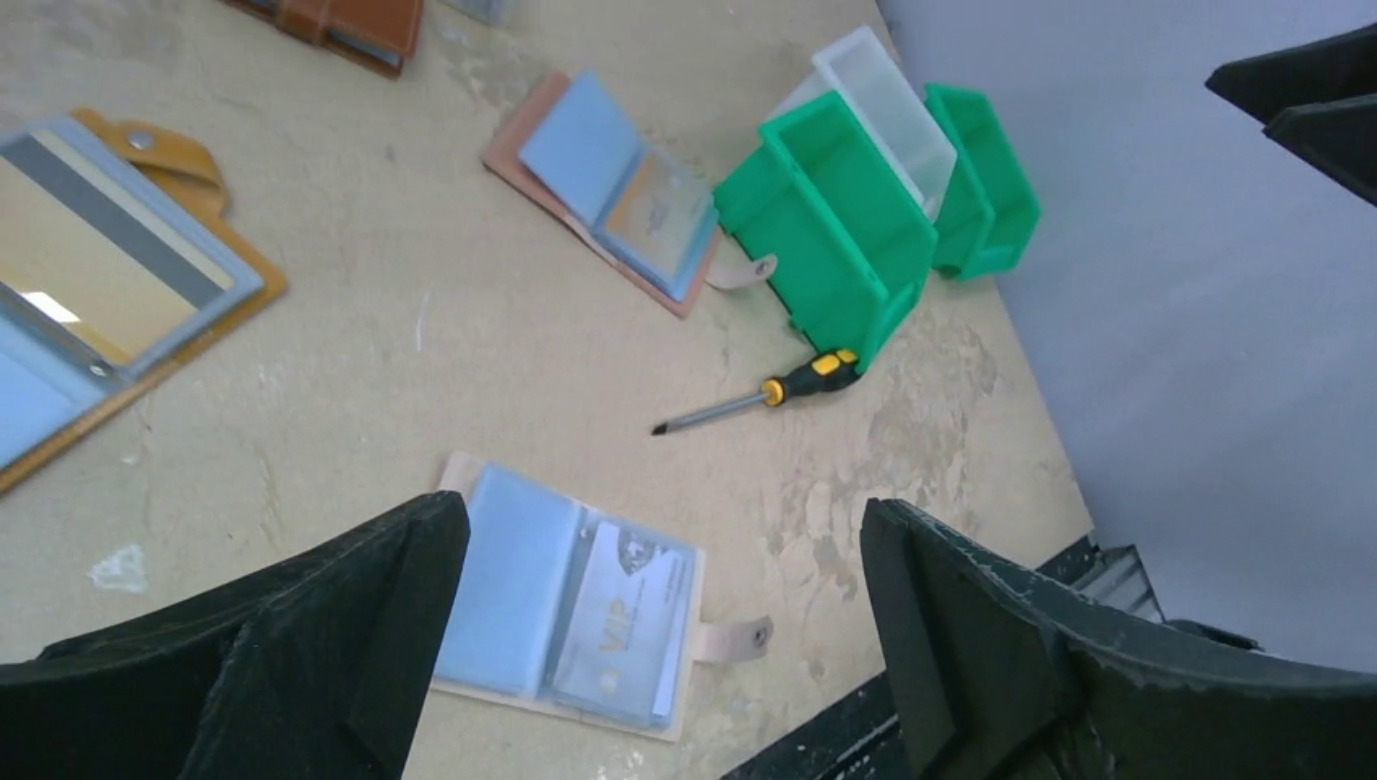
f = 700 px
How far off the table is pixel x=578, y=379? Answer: 0 millimeters
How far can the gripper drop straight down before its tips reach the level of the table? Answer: 211 millimeters
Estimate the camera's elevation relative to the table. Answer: 333 millimeters
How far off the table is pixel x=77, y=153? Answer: 18 millimeters
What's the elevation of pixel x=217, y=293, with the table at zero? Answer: 17 millimeters
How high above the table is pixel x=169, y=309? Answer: 16 millimeters
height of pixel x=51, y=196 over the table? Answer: 17 millimeters
